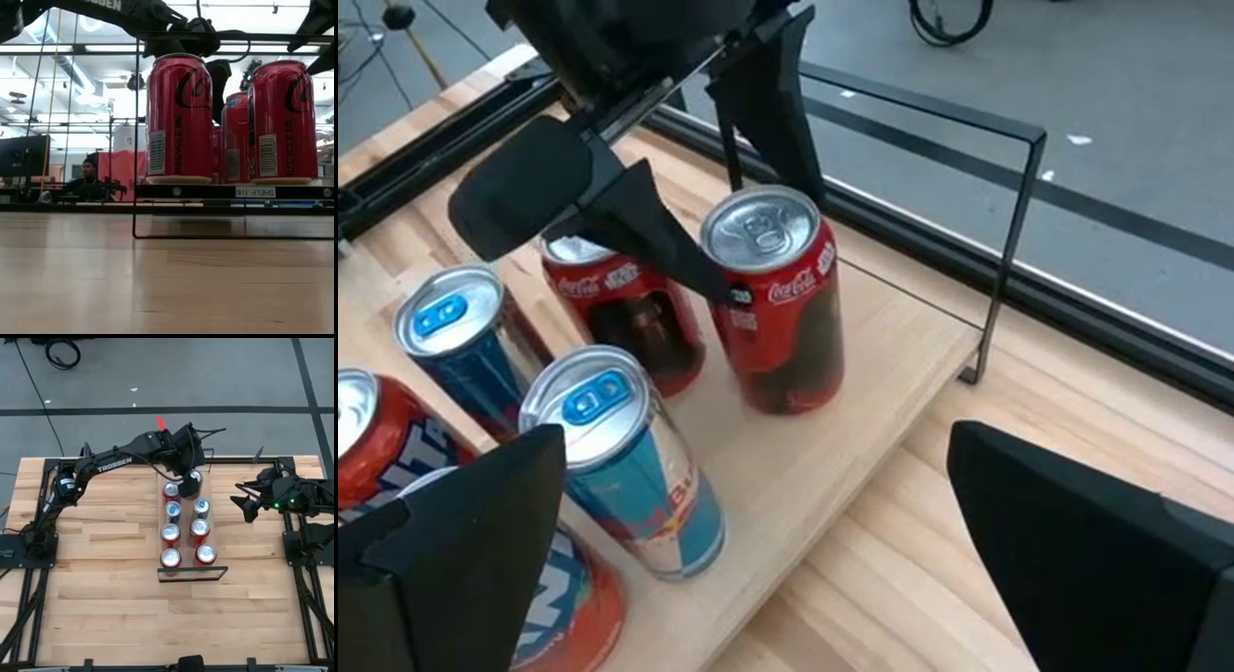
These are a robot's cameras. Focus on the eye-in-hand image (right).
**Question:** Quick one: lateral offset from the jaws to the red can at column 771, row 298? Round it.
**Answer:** 0.02 metres to the right

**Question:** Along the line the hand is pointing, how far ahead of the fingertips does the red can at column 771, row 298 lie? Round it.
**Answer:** ~0.16 metres

